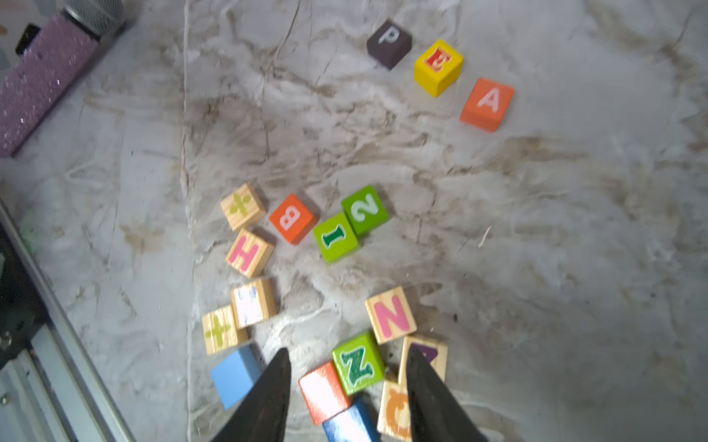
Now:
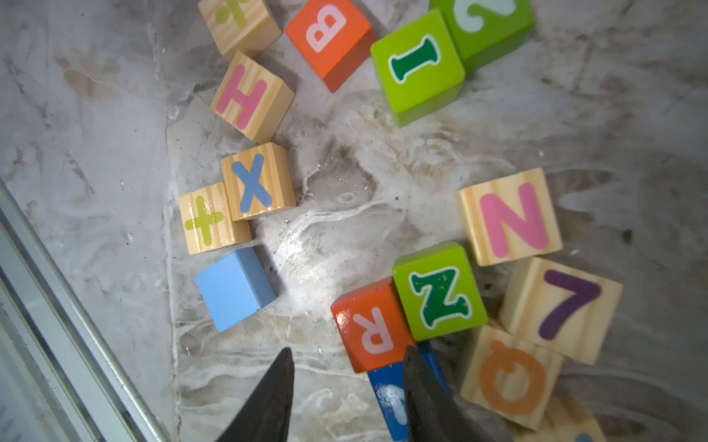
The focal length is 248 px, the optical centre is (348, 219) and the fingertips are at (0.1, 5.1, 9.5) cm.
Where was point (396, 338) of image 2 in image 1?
[337, 395]
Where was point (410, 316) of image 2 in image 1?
[343, 379]
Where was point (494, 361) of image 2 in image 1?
[392, 403]
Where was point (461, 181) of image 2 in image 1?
[369, 292]
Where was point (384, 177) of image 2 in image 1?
[327, 292]
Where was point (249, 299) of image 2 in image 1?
[246, 382]
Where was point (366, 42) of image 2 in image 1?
[310, 224]
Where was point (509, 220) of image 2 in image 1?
[389, 316]
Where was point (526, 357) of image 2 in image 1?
[408, 398]
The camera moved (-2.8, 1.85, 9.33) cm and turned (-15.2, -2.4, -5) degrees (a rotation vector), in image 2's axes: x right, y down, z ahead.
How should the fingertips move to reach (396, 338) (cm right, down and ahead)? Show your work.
Same point in image 1: (337, 395)
Lens distortion: small
With the camera's turn undone = (337, 395) rotated by (15.2, 2.4, 5) degrees = (338, 309)
Disparity in x = 338 - 396 = -58 px
Pixels from centre = 338 - 348 = -10 px
Depth = (focal length * move right - pixels from centre * move ahead) / disparity = (248 * (-2.8) - (-10) * 9.33) / (-58) = (-694.4 - (-93.3)) / (-58) = -601.1 / (-58) = 10.4 cm
Right of the camera ~ 2.0 cm
Down from the camera ~ 4.7 cm
From the fingertips = (right, down, depth) - fingertips = (2.0, 4.7, 10.4) - (0.1, 5.1, 9.5) = (1.9, -0.4, 0.9) cm
Between the fingers? maybe
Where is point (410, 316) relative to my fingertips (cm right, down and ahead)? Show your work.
Same point in image 1: (343, 379)
Lens distortion: small
With the camera's turn undone = (343, 379) rotated by (15.2, 2.4, 5) degrees = (344, 297)
Disparity in x = 344 - 410 = -66 px
Pixels from centre = 344 - 348 = -4 px
Depth = (focal length * move right - pixels from centre * move ahead) / disparity = (248 * (-2.8) - (-4) * 9.33) / (-66) = (-694.4 - (-37.32)) / (-66) = -657.08 / (-66) = 10.0 cm
Right of the camera ~ 2.5 cm
Down from the camera ~ 3.6 cm
From the fingertips = (right, down, depth) - fingertips = (2.5, 3.6, 10.0) - (0.1, 5.1, 9.5) = (2.4, -1.5, 0.5) cm
Between the fingers? maybe
